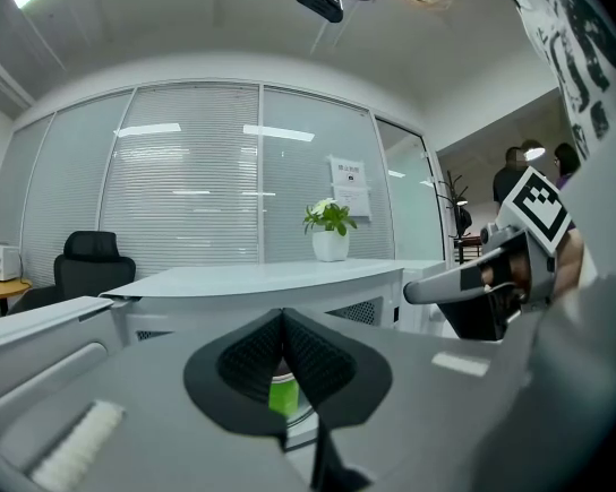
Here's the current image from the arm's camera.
- Out of the spot at [370, 148] and the spot at [280, 175], which is closer in?
- the spot at [280, 175]
- Out of the spot at [244, 143] and the spot at [382, 200], which is closer in?
- the spot at [244, 143]
- Out of the spot at [322, 308] and the spot at [366, 92], which is closer in?
- the spot at [322, 308]
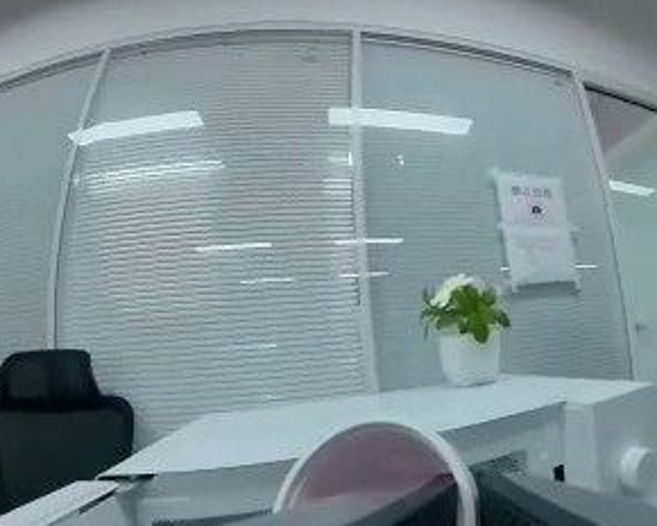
- Out of the cup at [359, 470] and the spot at [492, 223], which is closer in?
- the cup at [359, 470]
